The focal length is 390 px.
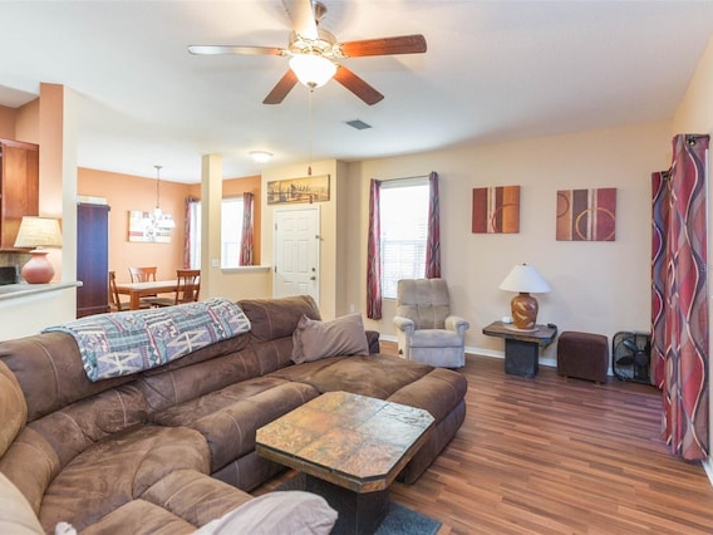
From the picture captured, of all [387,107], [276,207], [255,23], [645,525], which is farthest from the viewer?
[276,207]

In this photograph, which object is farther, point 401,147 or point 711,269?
point 401,147

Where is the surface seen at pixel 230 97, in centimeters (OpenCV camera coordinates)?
(-117, -157, 361)

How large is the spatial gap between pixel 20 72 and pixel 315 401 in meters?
3.53

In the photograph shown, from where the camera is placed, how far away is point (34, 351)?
176 centimetres

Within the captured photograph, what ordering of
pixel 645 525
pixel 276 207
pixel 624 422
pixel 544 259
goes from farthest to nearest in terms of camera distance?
1. pixel 276 207
2. pixel 544 259
3. pixel 624 422
4. pixel 645 525

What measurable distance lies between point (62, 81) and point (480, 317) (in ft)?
16.8

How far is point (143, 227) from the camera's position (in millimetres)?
7513

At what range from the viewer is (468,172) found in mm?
5313

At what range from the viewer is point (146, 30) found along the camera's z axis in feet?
8.29

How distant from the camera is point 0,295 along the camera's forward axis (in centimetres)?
242

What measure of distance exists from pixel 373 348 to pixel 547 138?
3318 millimetres

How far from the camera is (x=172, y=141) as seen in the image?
5038 millimetres

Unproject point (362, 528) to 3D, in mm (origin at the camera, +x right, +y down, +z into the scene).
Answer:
(24, 1187, 1799)

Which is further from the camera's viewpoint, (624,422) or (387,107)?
(387,107)

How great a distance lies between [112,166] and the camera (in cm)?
661

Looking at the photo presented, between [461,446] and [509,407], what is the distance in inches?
36.5

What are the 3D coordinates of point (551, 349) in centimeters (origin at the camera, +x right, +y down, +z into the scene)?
(234, 99, 482)

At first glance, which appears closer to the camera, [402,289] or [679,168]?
[679,168]

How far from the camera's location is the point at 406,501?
2.14 meters

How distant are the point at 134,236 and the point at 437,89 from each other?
21.1ft

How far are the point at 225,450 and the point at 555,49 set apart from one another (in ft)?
10.7

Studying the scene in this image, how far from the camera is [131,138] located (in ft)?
16.2
